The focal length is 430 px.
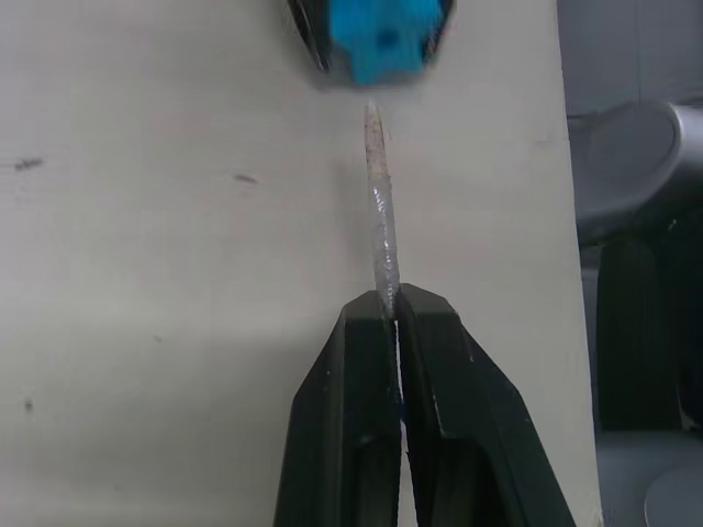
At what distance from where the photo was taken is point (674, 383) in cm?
27.8

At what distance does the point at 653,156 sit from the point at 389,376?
1.070ft

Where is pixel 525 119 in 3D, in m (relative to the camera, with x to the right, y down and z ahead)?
(0.059, -0.049, 0.146)

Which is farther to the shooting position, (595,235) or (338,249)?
(595,235)

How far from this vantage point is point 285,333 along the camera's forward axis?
0.109 meters

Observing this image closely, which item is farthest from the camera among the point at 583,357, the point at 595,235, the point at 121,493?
the point at 595,235

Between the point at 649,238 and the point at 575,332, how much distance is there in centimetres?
26.7

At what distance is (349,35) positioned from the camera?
0.126 metres

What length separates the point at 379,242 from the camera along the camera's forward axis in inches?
3.99

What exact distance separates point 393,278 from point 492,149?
69 mm

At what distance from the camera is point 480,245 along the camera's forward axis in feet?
0.415

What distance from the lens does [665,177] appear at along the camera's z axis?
0.293 meters

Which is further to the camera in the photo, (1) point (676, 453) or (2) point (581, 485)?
(1) point (676, 453)

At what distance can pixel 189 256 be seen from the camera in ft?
0.381

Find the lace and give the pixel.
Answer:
(381, 210)

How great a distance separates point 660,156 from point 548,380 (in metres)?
0.265

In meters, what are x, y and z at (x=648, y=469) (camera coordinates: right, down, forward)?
(0.167, 0.116, 0.240)

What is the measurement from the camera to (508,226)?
0.130 metres
